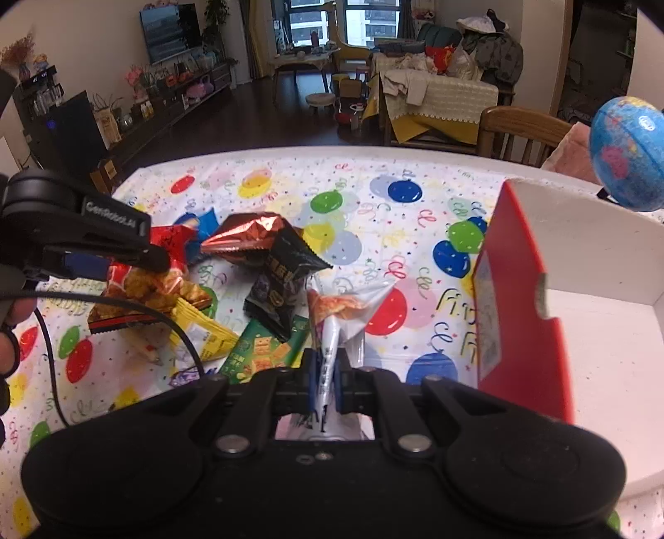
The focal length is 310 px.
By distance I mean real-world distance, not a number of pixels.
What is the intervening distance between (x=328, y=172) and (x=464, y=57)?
180.1 cm

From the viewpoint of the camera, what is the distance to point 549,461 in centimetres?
4.1

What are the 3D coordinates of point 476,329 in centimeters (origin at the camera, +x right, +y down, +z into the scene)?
(12.3, 3.8, 23.0)

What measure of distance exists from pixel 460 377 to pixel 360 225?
18.7 cm

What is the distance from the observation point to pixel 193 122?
2708mm

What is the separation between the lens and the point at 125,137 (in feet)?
6.265

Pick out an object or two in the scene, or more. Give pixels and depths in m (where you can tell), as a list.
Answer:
- yellow packet [203, 331]: 0.217 m
- green packet [261, 348]: 0.225 m
- globe [626, 154]
- black packet [286, 285]: 0.216 m
- open red box [518, 290]: 0.158 m
- long white snack packet [335, 319]: 0.139 m

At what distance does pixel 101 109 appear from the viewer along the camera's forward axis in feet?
5.659

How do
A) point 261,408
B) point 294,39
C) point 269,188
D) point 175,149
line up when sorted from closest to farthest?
point 261,408
point 269,188
point 175,149
point 294,39

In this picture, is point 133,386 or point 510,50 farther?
point 510,50

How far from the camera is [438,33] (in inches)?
87.90

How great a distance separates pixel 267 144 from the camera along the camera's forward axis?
213.4cm

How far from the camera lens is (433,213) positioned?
328 millimetres

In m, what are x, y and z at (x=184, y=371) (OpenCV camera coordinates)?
(-0.109, 0.068, 0.214)

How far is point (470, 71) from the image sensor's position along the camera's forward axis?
53.28 inches

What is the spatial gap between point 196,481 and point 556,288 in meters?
0.326

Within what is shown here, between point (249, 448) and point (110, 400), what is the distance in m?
0.240

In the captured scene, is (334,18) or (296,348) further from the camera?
(334,18)
